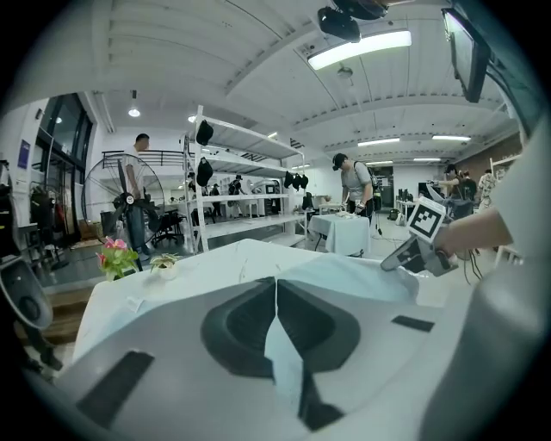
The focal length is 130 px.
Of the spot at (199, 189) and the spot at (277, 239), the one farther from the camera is the spot at (277, 239).
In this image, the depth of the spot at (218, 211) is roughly 5.86 meters.
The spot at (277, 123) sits 2.63 meters from the camera.
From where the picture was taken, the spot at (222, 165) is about 1.51 meters away.
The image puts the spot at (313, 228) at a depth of 1.97 meters.
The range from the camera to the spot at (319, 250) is 2.22 meters.
